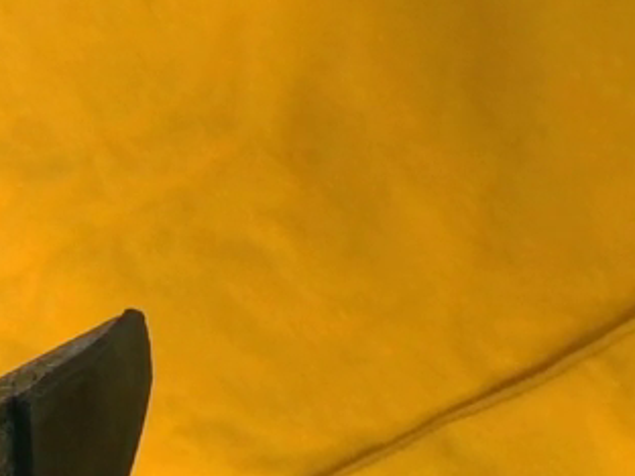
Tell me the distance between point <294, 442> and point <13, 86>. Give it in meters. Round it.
0.12 m.

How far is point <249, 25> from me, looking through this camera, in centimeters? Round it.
20 cm.

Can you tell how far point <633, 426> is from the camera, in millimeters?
197 mm.

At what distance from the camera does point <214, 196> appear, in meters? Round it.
0.22 m.

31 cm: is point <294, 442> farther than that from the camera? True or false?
False.

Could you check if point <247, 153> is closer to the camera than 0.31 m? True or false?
True.

